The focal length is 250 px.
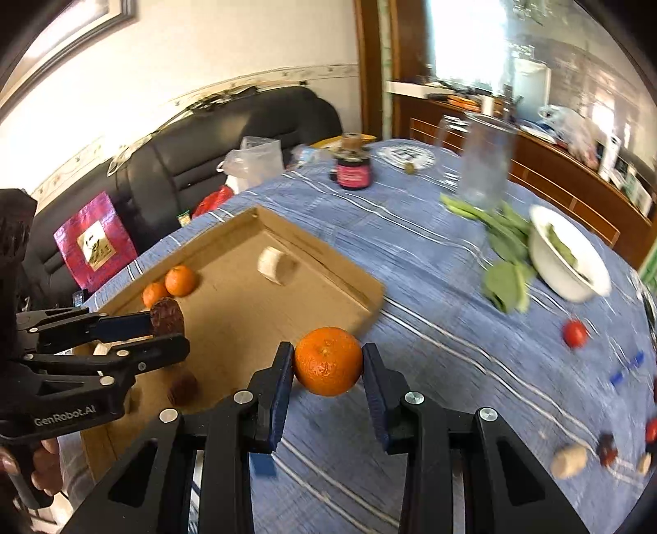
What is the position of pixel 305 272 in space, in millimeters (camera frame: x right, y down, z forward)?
(-20, -11, 265)

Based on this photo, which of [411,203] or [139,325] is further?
[411,203]

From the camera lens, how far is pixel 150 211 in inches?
33.07

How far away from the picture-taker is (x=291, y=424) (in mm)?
166

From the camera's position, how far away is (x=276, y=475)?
139mm

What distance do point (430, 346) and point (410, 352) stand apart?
0.020 metres

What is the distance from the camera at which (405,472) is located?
0.437 feet

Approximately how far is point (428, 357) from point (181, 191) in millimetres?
1074

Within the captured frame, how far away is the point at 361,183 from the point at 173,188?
881 mm

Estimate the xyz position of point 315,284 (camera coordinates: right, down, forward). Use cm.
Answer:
(-0.9, 0.1, 25.3)

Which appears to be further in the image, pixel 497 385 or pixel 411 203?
pixel 411 203

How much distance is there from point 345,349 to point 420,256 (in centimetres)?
19.6

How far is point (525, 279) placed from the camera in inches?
8.86

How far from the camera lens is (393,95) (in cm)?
93.0

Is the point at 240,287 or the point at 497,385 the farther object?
the point at 240,287

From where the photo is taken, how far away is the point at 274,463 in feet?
0.478

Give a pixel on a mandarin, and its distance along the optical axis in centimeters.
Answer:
(328, 360), 10.1 centimeters

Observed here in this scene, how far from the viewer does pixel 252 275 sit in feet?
0.881
